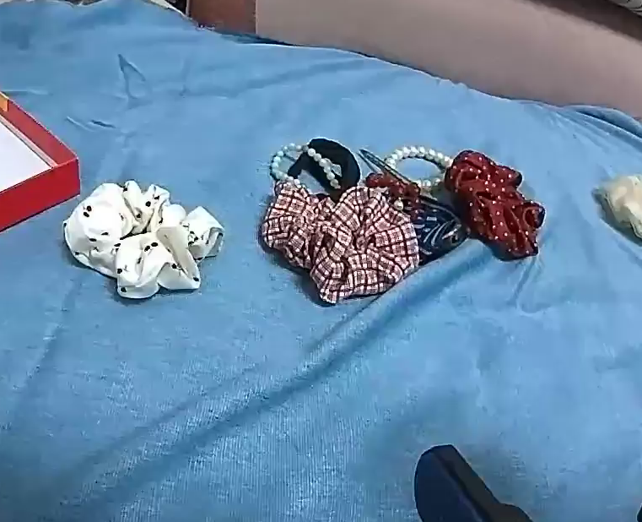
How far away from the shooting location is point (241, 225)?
0.34 meters

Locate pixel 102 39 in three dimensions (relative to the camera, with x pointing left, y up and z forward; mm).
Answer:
(241, 266, 529)

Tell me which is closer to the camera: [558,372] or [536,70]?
[558,372]

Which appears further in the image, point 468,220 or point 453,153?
point 453,153

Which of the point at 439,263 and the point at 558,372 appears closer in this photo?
the point at 558,372

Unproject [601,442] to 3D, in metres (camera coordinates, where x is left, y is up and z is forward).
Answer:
(-0.172, -0.099, 0.262)

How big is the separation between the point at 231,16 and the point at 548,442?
2.047 ft

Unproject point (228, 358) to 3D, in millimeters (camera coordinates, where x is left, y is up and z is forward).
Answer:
(46, -49, 256)

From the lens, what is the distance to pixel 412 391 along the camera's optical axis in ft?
0.86

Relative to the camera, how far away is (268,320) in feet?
0.92

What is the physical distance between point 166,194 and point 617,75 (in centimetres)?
69.6

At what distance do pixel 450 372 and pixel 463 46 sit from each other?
530 mm

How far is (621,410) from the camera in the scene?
283 mm

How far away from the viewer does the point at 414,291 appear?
0.31 metres

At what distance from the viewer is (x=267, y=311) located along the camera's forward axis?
286 millimetres

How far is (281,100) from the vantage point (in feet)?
1.58

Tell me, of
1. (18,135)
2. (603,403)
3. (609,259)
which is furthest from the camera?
(609,259)

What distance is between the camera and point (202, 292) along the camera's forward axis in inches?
11.28

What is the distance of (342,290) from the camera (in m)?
0.30

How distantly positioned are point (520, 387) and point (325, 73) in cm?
40.8

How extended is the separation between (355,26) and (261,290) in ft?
1.60

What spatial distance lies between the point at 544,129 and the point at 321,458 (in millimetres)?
511

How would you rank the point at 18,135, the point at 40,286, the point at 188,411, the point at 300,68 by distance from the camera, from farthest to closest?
1. the point at 300,68
2. the point at 18,135
3. the point at 40,286
4. the point at 188,411
